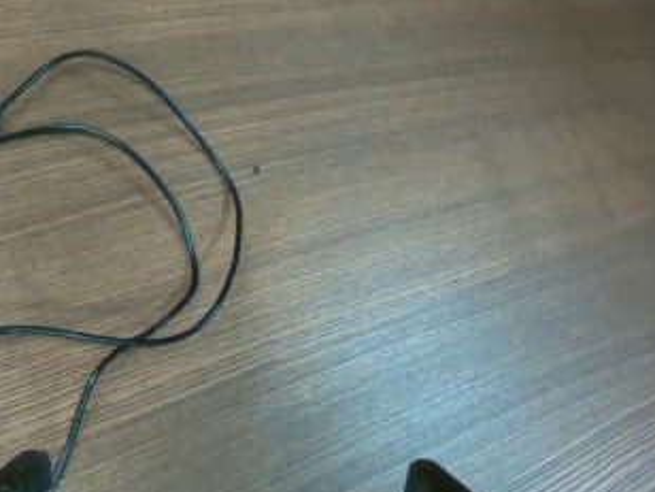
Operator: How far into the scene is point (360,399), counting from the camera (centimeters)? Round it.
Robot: 40 centimeters.
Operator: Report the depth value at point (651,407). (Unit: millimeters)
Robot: 522 millimeters.
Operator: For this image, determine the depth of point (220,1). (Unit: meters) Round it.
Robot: 0.45 meters.
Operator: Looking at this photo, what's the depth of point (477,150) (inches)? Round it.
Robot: 21 inches.
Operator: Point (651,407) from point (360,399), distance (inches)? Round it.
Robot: 10 inches.
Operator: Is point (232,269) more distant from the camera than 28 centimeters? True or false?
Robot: True.
